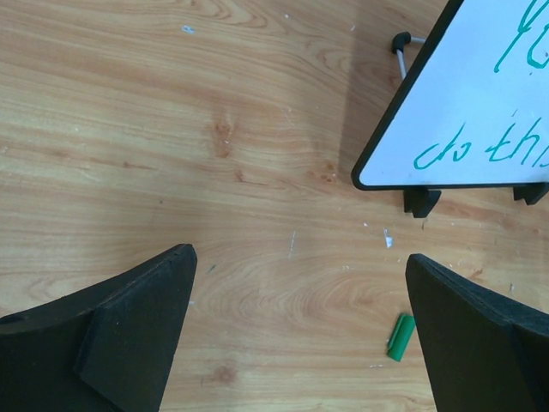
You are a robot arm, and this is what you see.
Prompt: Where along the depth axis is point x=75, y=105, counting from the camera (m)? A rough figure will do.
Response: 0.24

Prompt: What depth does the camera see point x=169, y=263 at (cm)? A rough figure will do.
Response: 12

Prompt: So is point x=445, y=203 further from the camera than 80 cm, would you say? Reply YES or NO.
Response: NO.

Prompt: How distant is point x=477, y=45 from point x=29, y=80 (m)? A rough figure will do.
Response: 0.26

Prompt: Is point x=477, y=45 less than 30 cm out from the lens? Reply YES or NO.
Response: YES.

